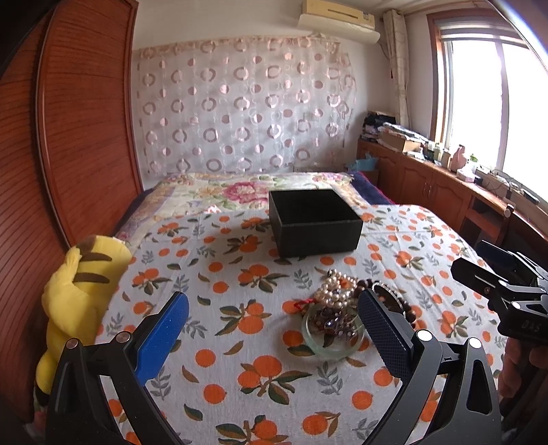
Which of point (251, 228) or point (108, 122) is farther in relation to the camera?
point (108, 122)

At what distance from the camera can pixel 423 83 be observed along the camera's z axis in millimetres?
1278

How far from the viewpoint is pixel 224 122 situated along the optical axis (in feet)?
5.970

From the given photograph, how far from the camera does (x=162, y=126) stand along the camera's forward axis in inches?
67.43

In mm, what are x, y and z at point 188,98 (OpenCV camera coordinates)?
(-824, -1307, 1620)

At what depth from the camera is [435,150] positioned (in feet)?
4.436

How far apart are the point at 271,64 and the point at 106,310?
221.5 centimetres

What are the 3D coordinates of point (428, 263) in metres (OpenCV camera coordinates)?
(0.268, 0.052, 0.289)

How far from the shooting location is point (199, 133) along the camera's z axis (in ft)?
6.028

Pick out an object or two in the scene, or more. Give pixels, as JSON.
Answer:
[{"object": "black box", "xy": [313, 223]}]

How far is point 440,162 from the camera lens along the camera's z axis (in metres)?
1.312

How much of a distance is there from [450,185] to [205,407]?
1611mm

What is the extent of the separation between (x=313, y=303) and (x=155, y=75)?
235.0 centimetres

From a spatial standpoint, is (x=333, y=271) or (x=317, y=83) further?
(x=317, y=83)

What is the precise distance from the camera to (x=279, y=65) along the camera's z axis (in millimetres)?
1569

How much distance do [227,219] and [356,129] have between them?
2228 millimetres

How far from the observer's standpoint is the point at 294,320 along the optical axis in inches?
8.62

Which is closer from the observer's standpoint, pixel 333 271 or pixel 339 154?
pixel 333 271
